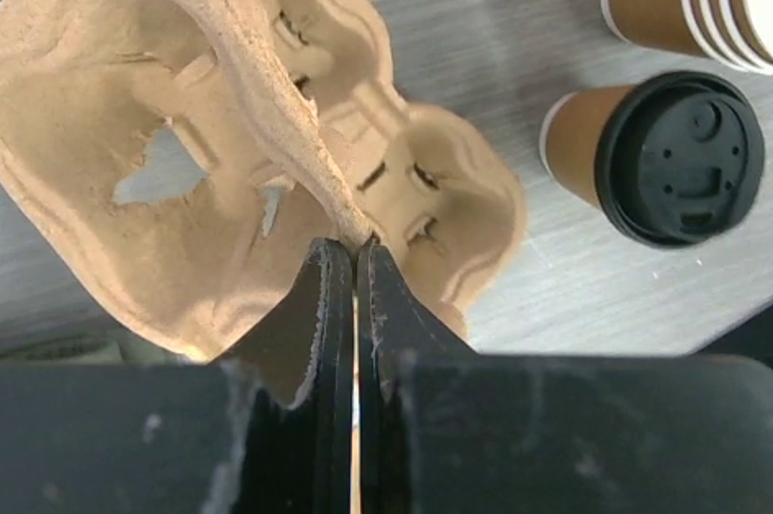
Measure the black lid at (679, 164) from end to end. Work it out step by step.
Real span ≈ 8.4 cm
Edge pixels: (679, 72), (679, 246)
Apparent span = 246 - 72 = 174 px
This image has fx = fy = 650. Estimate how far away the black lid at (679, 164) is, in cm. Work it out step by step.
Distance = focal length * real span / apparent span = 650 * 8.4 / 174 = 31.4 cm
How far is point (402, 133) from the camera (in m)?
0.326
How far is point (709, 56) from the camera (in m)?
0.312
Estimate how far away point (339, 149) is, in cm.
30.7
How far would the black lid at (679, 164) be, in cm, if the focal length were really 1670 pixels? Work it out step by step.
Distance = focal length * real span / apparent span = 1670 * 8.4 / 174 = 80.6 cm
